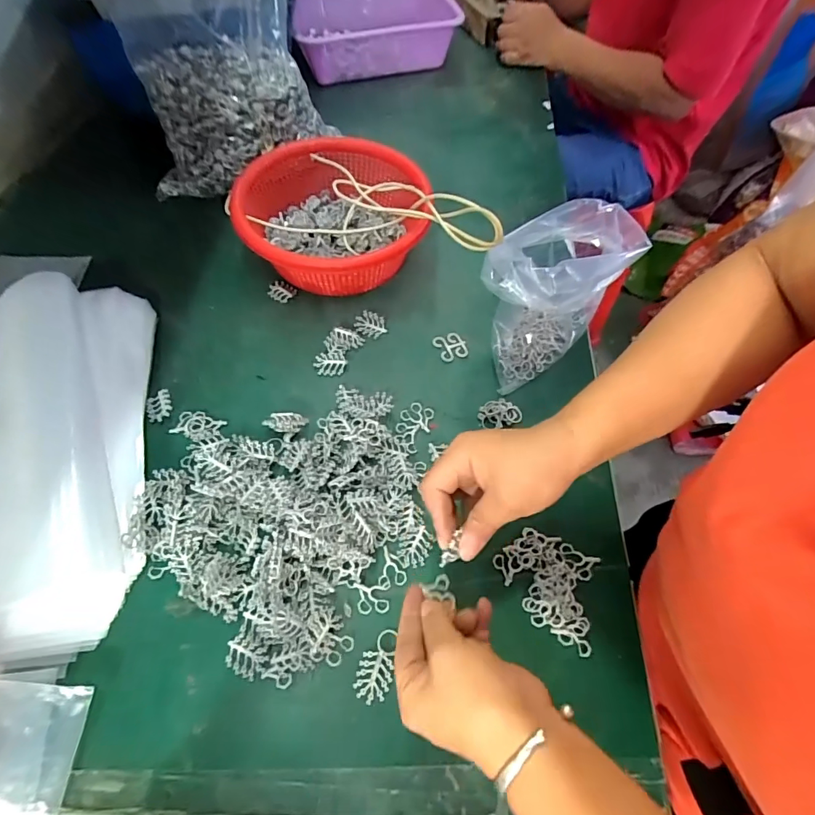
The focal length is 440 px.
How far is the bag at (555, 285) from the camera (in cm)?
47.3
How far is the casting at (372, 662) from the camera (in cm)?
35.2
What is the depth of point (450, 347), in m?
0.51
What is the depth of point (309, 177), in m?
0.48
